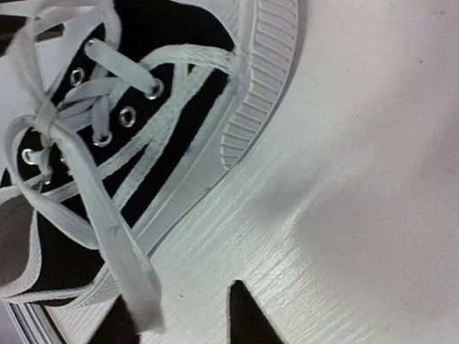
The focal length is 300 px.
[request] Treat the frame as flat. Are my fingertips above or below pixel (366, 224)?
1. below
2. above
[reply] 1.
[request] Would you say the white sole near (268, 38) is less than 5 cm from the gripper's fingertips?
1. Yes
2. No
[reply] 2.
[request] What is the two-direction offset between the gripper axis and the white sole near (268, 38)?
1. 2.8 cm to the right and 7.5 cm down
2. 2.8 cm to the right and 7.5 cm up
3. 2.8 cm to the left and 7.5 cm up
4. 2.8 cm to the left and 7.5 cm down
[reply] 2.
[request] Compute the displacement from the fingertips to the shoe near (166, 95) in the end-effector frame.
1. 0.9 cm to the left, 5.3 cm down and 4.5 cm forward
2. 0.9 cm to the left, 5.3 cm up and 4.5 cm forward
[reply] 2.
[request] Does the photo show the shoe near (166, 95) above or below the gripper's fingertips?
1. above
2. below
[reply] 1.
